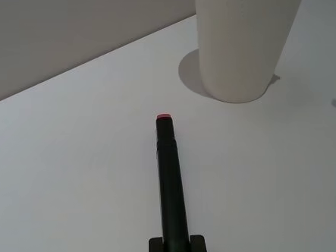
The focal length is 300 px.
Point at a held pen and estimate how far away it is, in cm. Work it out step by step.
Position in the image: (171, 187)
Endpoints: (161, 212), (185, 210)
Span in the image = sqrt((185 - 161)**2 + (212 - 210)**2) = 24 px
Real span ~ 1.4 cm
Distance from the camera = focal length * real span / span in the image = 300 * 1.4 / 24 = 17.5 cm
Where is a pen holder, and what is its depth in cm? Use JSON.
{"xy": [249, 30], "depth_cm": 20.5}
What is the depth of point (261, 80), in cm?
25.1
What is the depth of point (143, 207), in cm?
20.6
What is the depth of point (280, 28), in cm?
20.8
